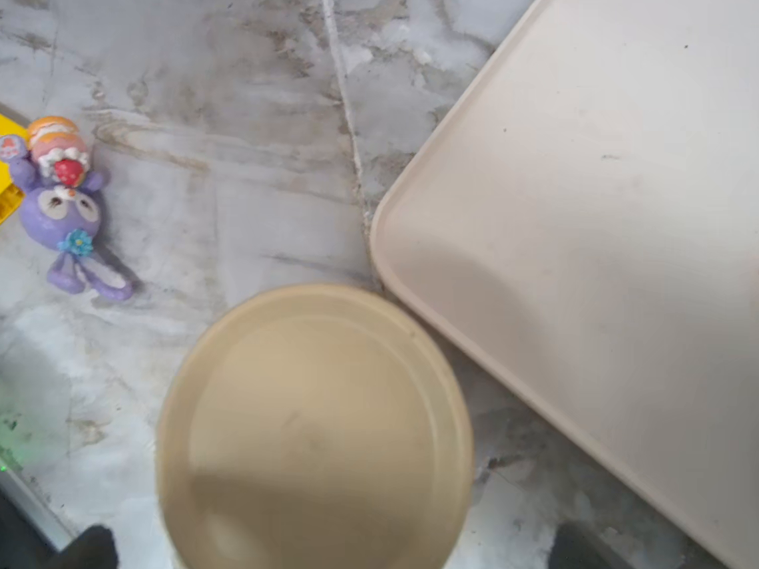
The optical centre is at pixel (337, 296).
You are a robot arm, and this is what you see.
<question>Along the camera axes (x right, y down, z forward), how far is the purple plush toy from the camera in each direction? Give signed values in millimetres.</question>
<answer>-138, -39, 223</answer>
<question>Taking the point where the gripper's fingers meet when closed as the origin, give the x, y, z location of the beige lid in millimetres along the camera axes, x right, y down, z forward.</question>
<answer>-5, -18, 15</answer>
